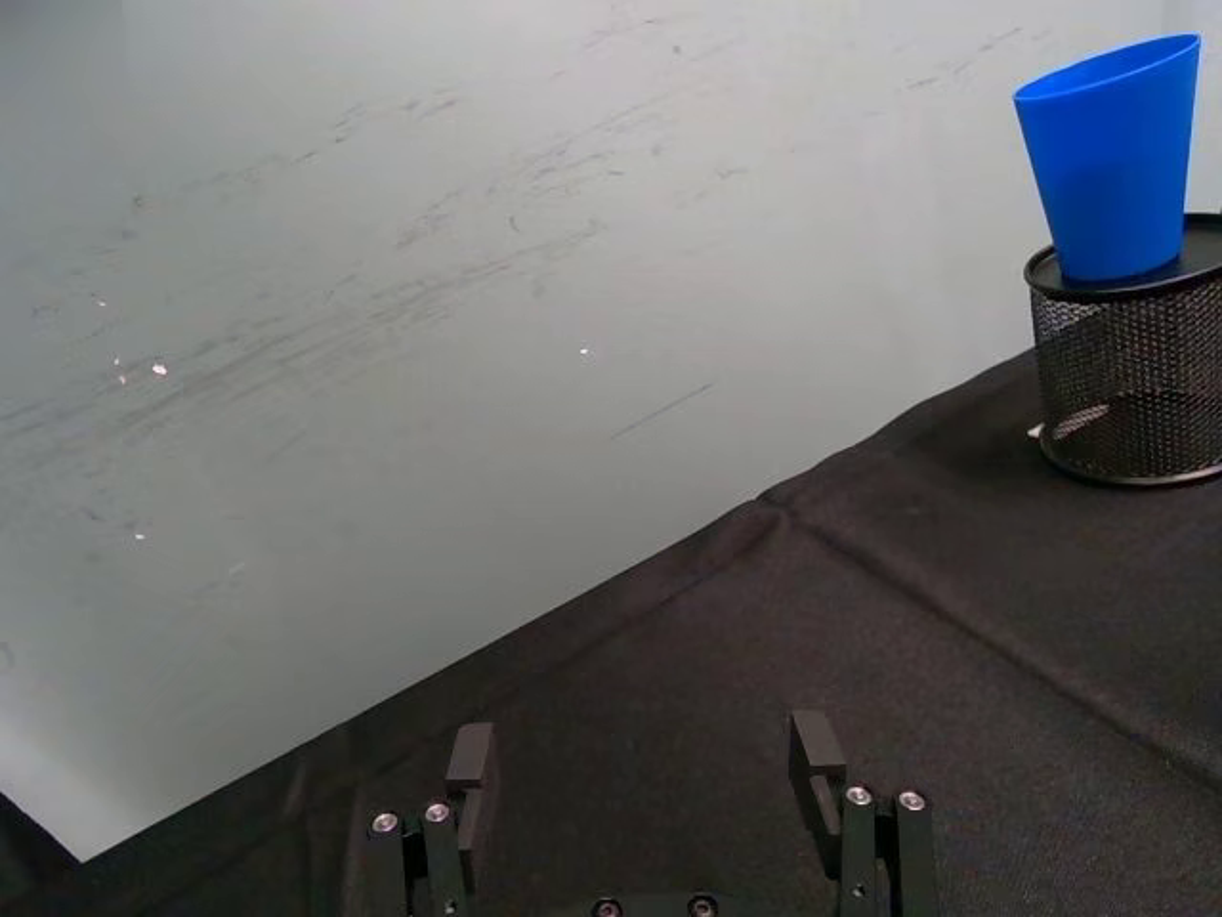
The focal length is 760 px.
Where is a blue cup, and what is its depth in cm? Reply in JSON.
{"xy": [1104, 123], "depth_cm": 28.3}
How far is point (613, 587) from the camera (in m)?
0.421
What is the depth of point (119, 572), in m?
0.617
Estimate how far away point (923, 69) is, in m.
0.738
